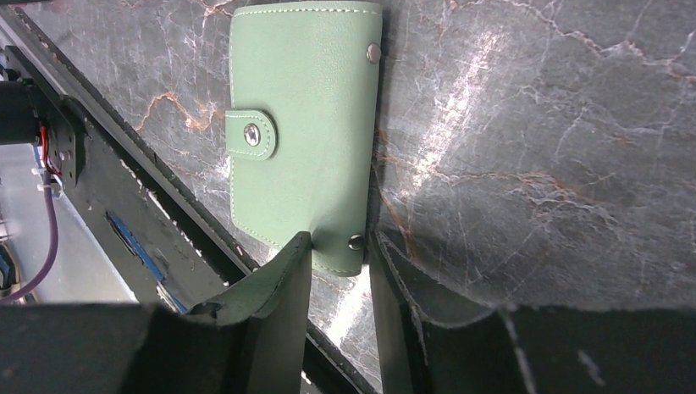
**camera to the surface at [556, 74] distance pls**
Around 10.3cm.

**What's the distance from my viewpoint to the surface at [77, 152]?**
It's roughly 33.6cm from the lens.

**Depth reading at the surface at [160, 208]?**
Roughly 26.9cm.

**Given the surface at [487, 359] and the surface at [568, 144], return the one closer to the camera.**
It's the surface at [487, 359].

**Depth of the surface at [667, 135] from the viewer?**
About 9.2cm.

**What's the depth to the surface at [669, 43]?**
The camera is 8.8cm from the surface at [669, 43].

